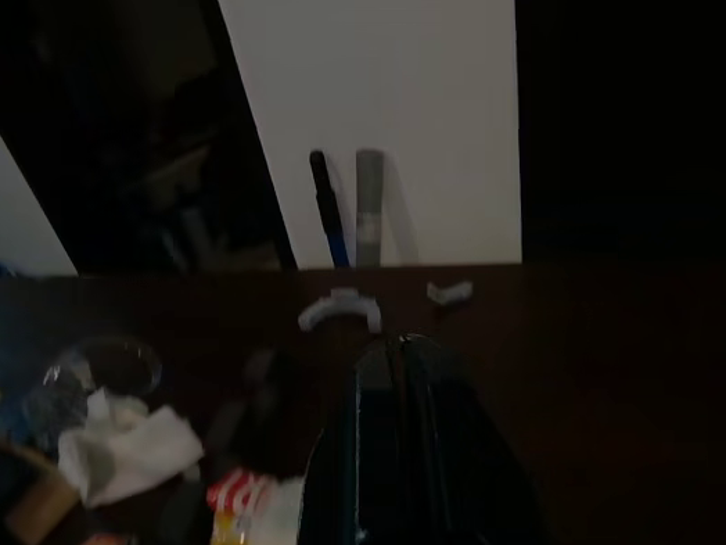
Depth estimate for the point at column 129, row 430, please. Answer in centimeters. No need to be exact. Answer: 40 cm.
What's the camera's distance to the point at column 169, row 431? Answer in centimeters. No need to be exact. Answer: 39 cm.
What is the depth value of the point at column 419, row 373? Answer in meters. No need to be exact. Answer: 0.08 m.
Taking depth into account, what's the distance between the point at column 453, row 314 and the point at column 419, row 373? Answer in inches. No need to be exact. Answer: 16 in.
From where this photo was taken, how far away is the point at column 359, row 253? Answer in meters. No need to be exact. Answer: 0.76 m.
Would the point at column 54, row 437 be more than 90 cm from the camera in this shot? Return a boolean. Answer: False
